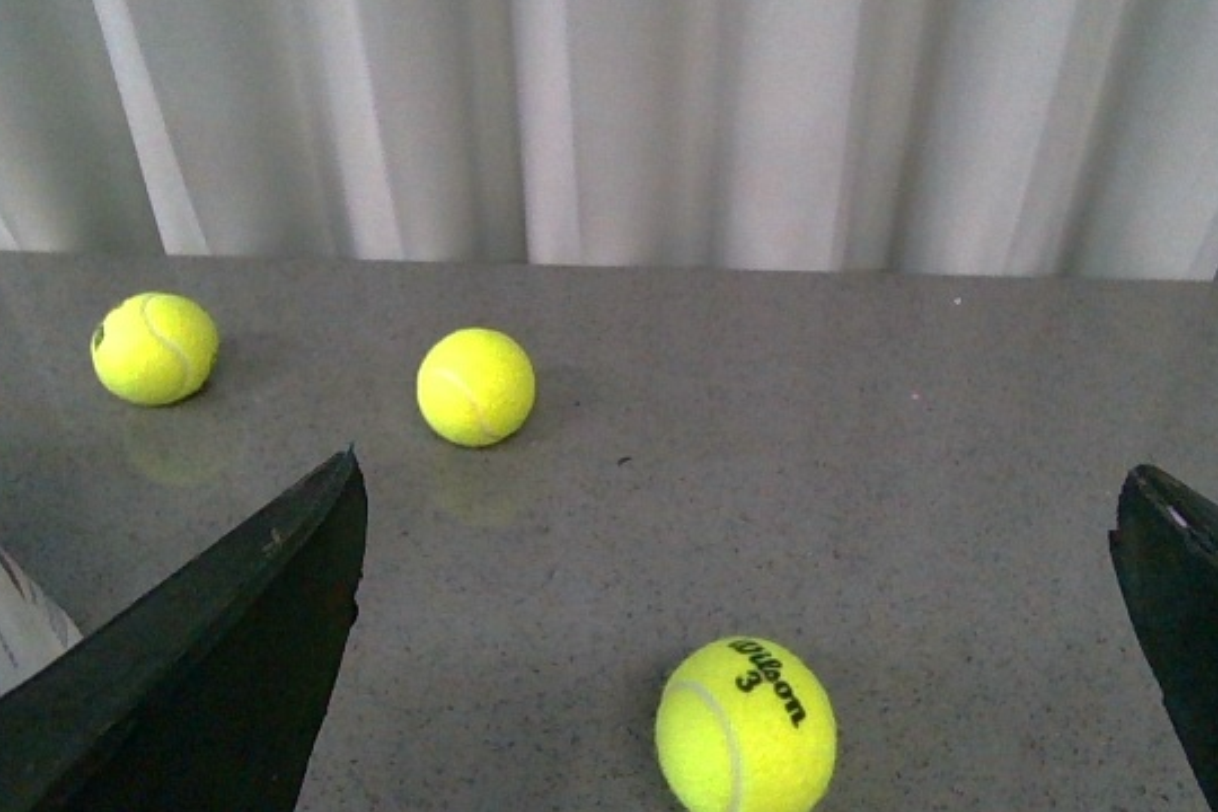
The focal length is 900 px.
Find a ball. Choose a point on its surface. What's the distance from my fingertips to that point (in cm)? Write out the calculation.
Where the fingertips would meet: at (723, 485), depth ≈ 10.0 cm
Ball: at (745, 713), depth ≈ 32.2 cm
Forward = object depth - fingertip depth = 32.2 - 10.0 = 22.2 cm
Right of the fingertips ≈ 2.5 cm
Down from the fingertips ≈ 13.2 cm
Total distance = sqrt(forward^2 + right^2 + down^2) = sqrt(22.2^2 + 2.5^2 + 13.2^2) = 25.9 cm
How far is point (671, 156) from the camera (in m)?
0.696
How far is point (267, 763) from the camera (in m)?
0.081
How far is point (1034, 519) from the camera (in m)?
0.483
